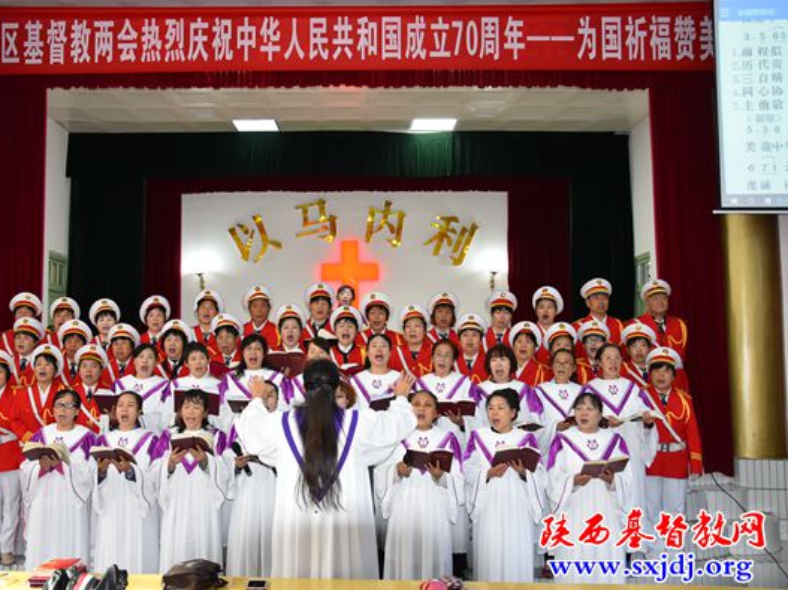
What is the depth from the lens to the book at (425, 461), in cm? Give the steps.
Opposite edges: (403, 457), (452, 462)
True span parallel to the image plane ≈ 28.0 cm
Apparent span = √((452 - 403)² + (462 - 457)²) = 49 px
Focal length ≈ 820 px
Depth = focal length × true span / apparent span = 820 × 28.0 / 49 = 468.6 cm
